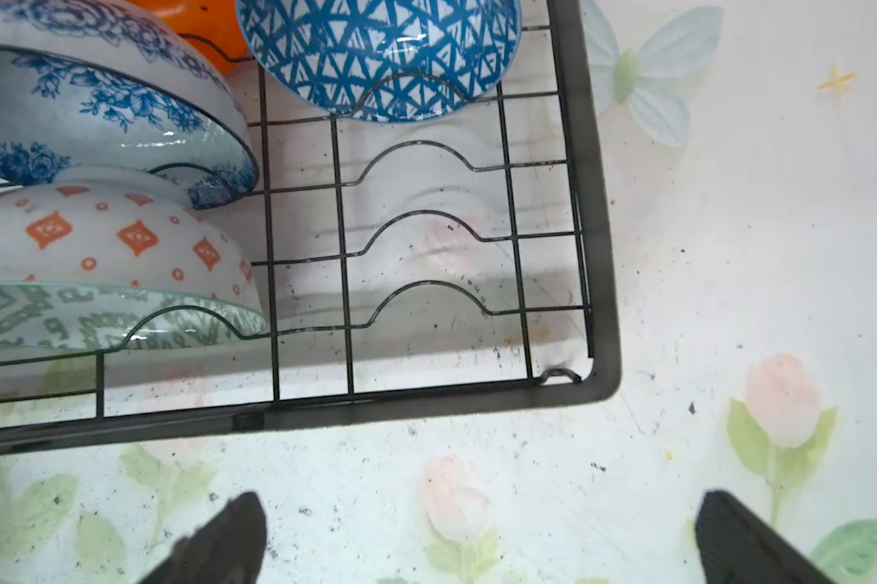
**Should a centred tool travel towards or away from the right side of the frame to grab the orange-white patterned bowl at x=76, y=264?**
away from

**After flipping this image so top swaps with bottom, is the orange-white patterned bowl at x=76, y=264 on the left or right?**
left

